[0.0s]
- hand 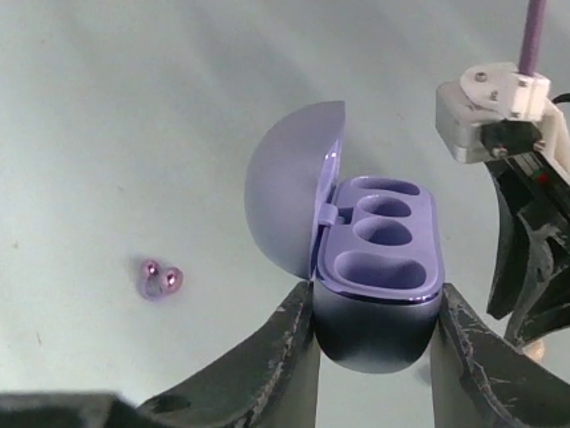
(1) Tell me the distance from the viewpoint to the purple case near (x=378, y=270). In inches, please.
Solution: 4.9 inches
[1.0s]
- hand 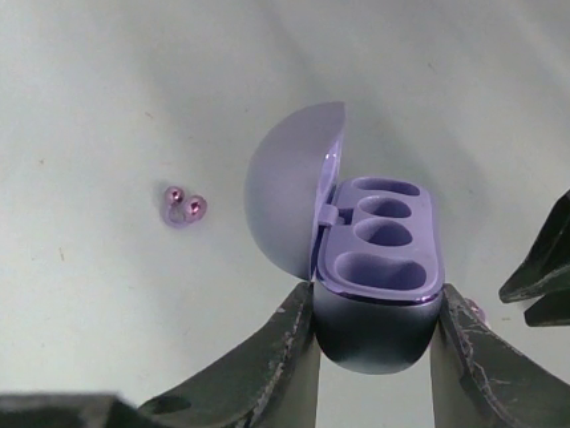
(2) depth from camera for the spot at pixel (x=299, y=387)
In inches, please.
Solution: 3.3 inches
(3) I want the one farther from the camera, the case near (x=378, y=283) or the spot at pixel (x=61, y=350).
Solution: the spot at pixel (x=61, y=350)
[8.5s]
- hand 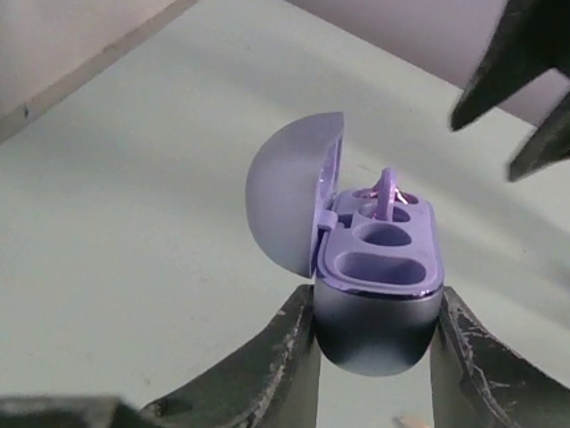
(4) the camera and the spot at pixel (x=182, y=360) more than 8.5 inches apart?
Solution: yep
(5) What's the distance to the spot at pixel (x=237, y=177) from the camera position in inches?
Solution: 24.5 inches
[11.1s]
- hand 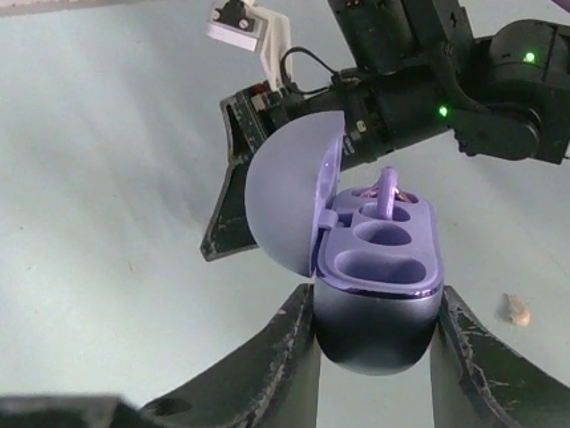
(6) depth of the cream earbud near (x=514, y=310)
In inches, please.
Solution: 19.8 inches
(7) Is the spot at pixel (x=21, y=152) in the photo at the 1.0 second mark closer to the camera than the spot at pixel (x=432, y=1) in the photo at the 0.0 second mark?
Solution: yep
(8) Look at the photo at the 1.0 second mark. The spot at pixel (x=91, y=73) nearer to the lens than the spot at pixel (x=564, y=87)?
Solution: yep
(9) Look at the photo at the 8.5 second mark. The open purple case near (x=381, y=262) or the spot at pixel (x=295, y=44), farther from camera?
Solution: the spot at pixel (x=295, y=44)
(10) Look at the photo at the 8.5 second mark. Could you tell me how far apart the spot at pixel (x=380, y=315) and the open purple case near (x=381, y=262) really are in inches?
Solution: 0.4 inches
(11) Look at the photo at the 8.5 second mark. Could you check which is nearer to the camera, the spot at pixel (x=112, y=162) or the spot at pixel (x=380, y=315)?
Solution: the spot at pixel (x=380, y=315)
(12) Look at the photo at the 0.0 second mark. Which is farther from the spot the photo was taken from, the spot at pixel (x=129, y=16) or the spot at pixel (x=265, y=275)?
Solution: the spot at pixel (x=129, y=16)
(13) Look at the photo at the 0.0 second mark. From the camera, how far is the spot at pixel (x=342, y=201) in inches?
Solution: 5.7 inches
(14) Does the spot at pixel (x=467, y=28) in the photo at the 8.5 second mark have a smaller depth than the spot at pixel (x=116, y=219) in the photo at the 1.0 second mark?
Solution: nope
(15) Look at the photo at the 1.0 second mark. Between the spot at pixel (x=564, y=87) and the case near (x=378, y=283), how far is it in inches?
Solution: 19.5 inches
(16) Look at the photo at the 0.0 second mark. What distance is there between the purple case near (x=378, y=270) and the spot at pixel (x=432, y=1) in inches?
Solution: 22.2 inches
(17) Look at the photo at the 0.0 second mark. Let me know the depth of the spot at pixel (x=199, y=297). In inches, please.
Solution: 15.9 inches
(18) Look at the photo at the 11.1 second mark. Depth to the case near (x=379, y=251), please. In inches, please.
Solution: 4.7 inches
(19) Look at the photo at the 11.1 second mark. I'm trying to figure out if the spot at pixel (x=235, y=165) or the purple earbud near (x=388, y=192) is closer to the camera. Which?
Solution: the purple earbud near (x=388, y=192)
